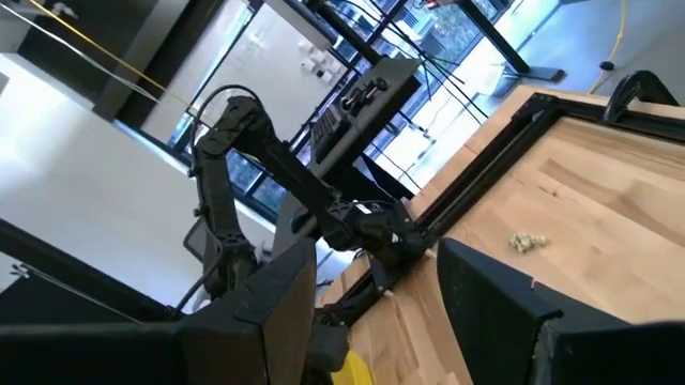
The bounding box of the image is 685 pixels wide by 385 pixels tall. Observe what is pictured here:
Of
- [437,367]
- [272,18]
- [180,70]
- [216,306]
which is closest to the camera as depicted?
[216,306]

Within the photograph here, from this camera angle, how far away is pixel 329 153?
3.440 feet

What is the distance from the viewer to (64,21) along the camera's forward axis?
290.5cm

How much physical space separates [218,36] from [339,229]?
310.2 cm

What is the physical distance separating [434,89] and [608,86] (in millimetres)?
1755

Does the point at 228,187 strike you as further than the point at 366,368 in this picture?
No

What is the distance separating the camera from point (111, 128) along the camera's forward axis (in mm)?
3264

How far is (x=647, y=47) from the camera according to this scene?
1.674m

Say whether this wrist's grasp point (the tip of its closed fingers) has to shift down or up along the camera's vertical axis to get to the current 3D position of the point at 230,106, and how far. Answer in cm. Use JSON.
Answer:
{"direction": "up", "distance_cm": 15.1}

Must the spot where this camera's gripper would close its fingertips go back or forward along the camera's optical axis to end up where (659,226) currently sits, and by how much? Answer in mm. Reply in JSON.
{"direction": "forward", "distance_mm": 232}

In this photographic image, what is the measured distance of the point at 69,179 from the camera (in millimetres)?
3080

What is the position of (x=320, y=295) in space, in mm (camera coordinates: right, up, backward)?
(-69, -254, -849)

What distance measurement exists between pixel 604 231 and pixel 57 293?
2.707m

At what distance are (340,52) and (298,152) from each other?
0.974 meters

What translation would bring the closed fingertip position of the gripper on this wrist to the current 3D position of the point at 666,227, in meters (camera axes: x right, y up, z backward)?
(0.301, -0.016, -0.227)

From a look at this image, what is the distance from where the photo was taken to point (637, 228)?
357 mm

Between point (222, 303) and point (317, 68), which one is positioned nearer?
point (222, 303)

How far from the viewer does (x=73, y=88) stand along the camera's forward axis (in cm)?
317.2

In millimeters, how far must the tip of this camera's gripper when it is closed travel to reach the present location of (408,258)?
533

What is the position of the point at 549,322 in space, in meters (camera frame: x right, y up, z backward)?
(0.034, -0.022, -0.058)

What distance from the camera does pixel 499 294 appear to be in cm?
7.0

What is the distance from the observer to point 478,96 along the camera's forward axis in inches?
110.01

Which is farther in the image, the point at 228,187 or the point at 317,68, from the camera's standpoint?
the point at 317,68

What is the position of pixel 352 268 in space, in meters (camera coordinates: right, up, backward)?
(0.009, -0.178, -0.805)

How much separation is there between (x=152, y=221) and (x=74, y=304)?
1.292 m

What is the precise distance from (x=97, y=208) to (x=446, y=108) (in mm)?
3333

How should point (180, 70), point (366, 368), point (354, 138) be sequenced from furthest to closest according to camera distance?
point (180, 70) > point (354, 138) > point (366, 368)
